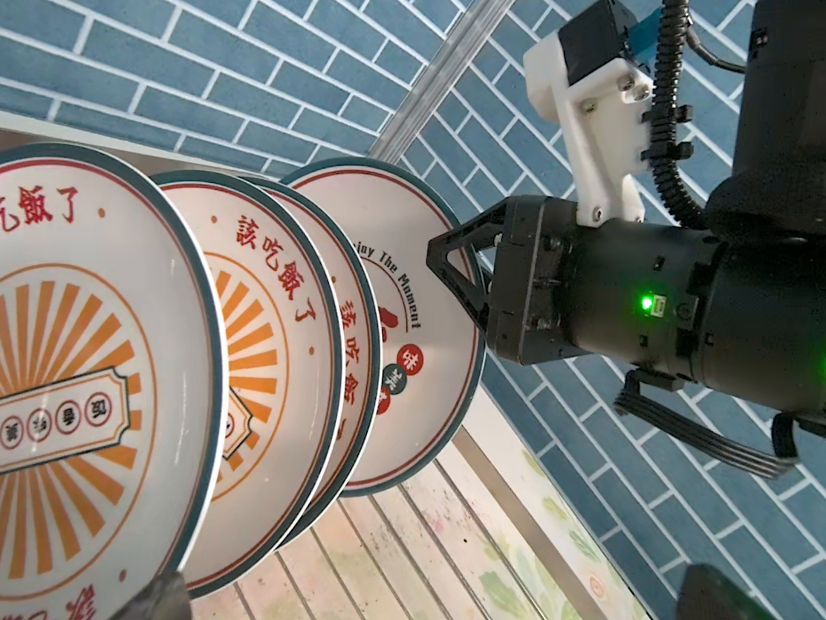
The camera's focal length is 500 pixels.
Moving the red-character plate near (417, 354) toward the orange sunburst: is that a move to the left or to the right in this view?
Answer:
left
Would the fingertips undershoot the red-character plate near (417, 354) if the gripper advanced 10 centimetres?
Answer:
yes
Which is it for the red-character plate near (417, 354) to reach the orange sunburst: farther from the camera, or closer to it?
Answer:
closer
